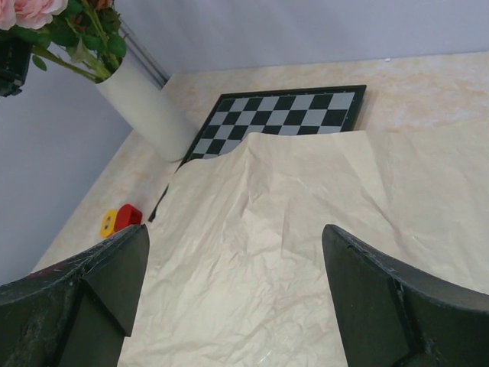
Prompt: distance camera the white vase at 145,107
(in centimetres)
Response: around 60.0 cm

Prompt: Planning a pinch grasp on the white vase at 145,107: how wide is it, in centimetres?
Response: around 8.6 cm

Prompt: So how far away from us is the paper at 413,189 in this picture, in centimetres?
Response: around 41.7 cm

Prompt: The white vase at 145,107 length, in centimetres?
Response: around 19.7 cm

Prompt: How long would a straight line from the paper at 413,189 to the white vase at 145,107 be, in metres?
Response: around 0.458 m

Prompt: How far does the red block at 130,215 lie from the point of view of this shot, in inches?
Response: around 24.9 in

